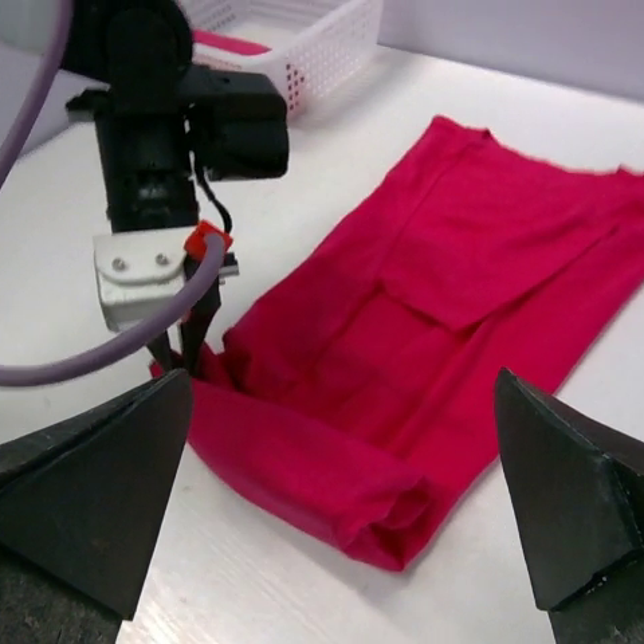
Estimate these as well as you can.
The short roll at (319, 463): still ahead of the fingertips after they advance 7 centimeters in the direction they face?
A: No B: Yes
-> A
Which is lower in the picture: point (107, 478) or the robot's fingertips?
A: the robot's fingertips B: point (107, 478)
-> B
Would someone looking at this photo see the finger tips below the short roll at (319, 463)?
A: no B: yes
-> A
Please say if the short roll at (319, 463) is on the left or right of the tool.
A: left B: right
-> A
